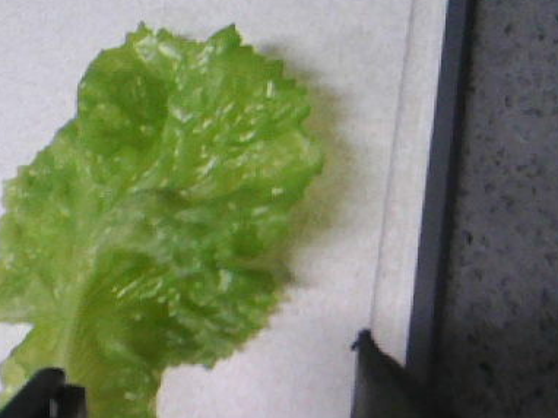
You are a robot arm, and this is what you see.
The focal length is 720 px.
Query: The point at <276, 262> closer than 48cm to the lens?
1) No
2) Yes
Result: 2)
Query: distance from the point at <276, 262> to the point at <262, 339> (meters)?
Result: 0.023m.
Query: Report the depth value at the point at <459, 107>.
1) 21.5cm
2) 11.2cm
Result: 1)
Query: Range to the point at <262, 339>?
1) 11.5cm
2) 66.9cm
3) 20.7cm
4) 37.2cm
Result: 3)
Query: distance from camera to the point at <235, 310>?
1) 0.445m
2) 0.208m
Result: 2)
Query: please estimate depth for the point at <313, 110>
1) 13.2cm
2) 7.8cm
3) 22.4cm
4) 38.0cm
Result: 3)
